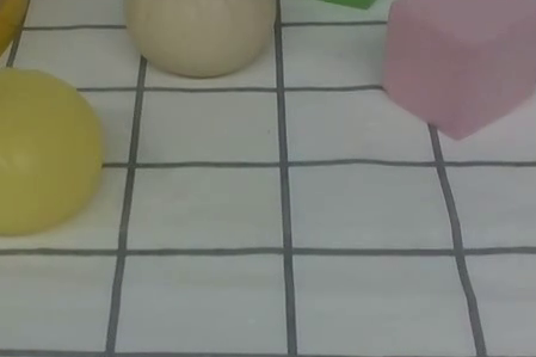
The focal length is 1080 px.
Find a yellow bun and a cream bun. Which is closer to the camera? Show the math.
Yellow bun: at (8, 151), depth: about 30.6 cm
Cream bun: at (201, 7), depth: about 35.3 cm
Compare the depths: 30.6 < 35.3
Closer to the camera: yellow bun
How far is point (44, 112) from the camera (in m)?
0.313
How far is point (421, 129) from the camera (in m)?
0.342
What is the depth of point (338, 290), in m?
0.294
